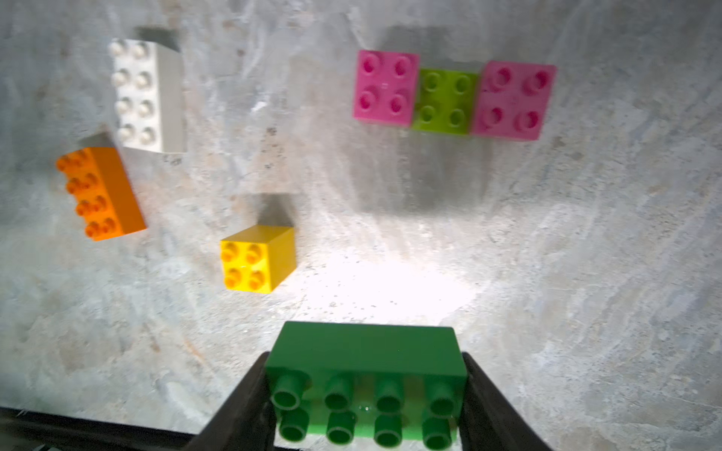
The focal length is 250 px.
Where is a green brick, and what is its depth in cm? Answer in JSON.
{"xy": [359, 379], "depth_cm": 7.8}
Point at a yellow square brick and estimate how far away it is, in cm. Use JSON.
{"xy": [259, 251], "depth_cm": 15.5}
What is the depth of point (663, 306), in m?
0.163
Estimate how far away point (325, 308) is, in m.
0.200
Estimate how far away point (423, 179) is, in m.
0.169
